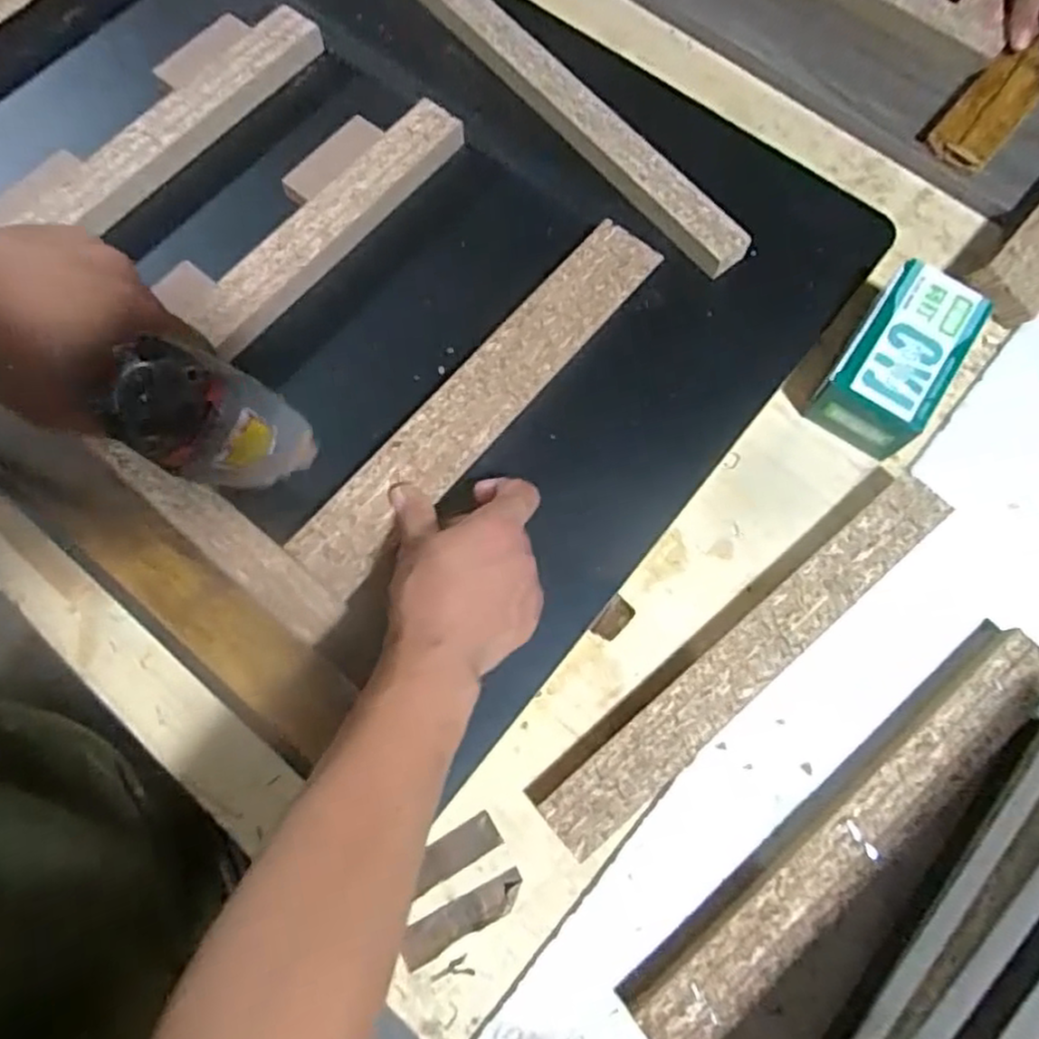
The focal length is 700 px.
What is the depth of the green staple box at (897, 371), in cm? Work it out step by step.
Endpoints: (951, 277), (848, 443)
Real size ≈ 12.9 cm
Apparent size = sqrt((951 - 848)^2 + (443 - 277)^2) = 195 px
Depth = focal length * real size / apparent size = 700 * 12.9 / 195 = 46.3 cm
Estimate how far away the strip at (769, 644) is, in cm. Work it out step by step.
Endpoints: (558, 837), (931, 492)
Real size ≈ 30.4 cm
Apparent size = sqrt((931 - 558)^2 + (837 - 492)^2) = 508 px
Depth = focal length * real size / apparent size = 700 * 30.4 / 508 = 41.9 cm
